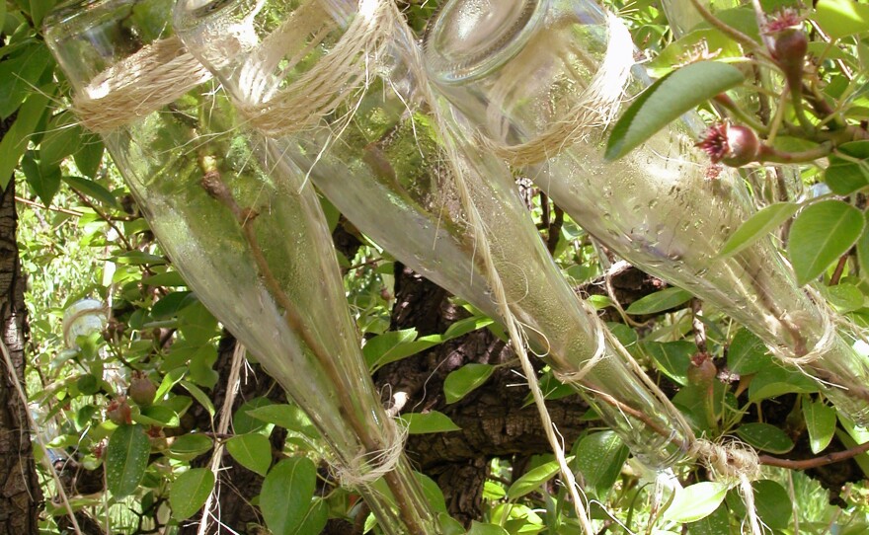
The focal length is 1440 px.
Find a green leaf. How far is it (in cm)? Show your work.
Position in the image: (669, 103)
Edge pixels: (606, 144), (731, 65)
Size in the image = √((731 - 606)² + (144 - 65)²) = 148 px
True size ≈ 6.5 cm
Depth = focal length × true size / size in the image = 1440 × 6.5 / 148 = 63.2 cm
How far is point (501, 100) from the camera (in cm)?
81.5
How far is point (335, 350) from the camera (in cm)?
94.4
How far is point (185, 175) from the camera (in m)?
0.864
